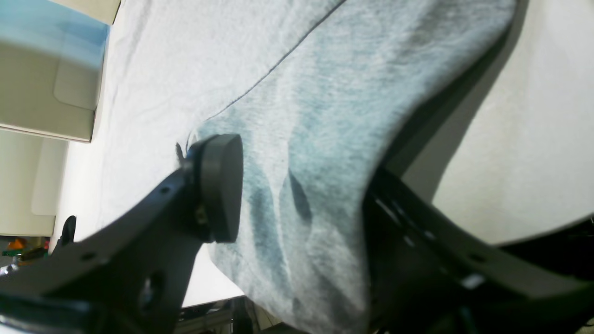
### Would pixel (x=471, y=154) be more than 3.7 centimetres from the camera in this shot? Return a boolean.
true

### the depth at pixel (x=591, y=215)?
6.9 centimetres

### Relative to the camera, is pixel (x=511, y=126) nearer than pixel (x=227, y=29)? Return a boolean.
true

